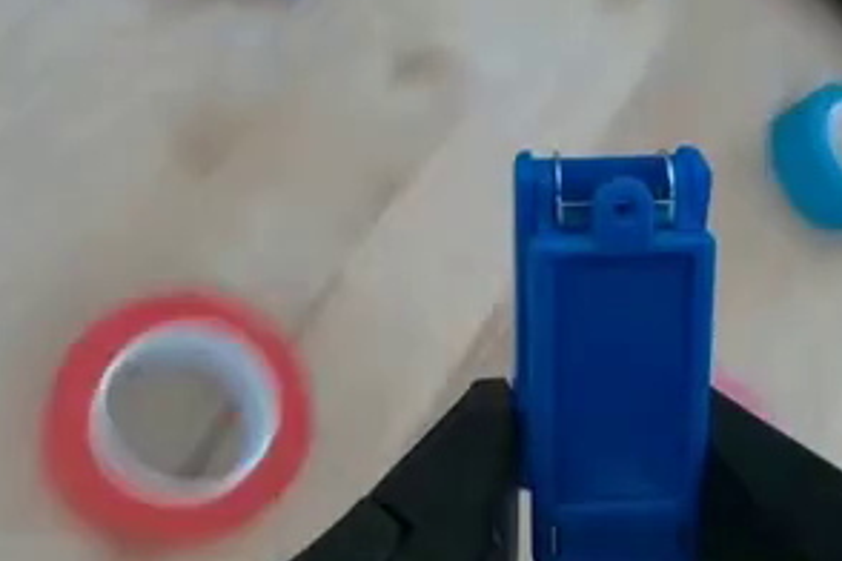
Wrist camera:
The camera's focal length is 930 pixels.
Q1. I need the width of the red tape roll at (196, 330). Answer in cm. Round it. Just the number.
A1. 6

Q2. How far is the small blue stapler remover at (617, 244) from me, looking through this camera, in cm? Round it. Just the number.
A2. 8

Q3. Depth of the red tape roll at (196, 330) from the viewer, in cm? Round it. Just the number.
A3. 23

